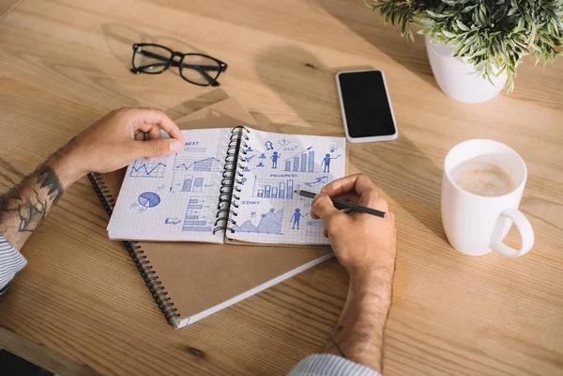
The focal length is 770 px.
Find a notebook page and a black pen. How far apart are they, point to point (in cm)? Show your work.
Notebook page: at (174, 193), depth ~ 97.2 cm
Black pen: at (345, 205), depth ~ 89.3 cm
Offset in the image plane ~ 20.9 cm
Depth offset = 97.2 - 89.3 = 7.9 cm
Straight-line distance = sqrt(offset in the image plane**2 + depth offset**2) = sqrt(20.9**2 + 7.9**2) = 22.3 cm
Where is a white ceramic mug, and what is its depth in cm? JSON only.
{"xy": [483, 211], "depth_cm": 82.6}
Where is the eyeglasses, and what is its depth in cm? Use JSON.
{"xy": [185, 63], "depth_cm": 112.8}
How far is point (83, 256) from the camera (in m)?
0.954
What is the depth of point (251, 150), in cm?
99.8
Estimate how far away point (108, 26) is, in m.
1.202
